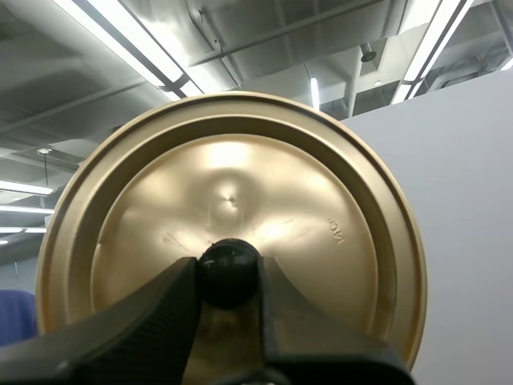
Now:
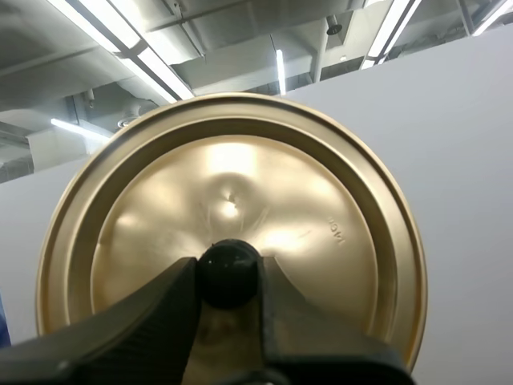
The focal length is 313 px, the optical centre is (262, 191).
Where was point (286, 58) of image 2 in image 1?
[320, 85]
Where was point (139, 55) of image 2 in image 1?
[181, 88]
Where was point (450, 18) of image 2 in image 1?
[490, 40]
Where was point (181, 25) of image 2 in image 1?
[220, 59]
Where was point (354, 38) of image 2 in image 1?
[389, 63]
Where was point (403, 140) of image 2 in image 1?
[449, 170]
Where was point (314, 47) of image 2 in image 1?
[348, 74]
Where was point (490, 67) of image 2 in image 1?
out of view
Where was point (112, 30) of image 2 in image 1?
[158, 67]
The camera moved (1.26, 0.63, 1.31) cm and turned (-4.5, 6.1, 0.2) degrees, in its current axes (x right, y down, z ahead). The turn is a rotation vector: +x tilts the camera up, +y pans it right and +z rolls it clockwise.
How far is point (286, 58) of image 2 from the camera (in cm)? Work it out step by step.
In image 1: (320, 85)
Lens distortion: small
With the camera's turn undone = (320, 85) rotated by (4.5, -6.1, -0.2) degrees = (287, 58)
Parallax in x = 287 - 286 = 1 px, too small to triangulate
Estimated depth: about 303.2 cm
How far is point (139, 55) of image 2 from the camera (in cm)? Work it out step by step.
In image 1: (181, 88)
Lens distortion: small
With the camera's turn undone = (181, 88) rotated by (4.5, -6.1, -0.2) degrees = (141, 56)
Parallax in x = 141 - 139 = 2 px, too small to triangulate
Estimated depth: about 198.2 cm
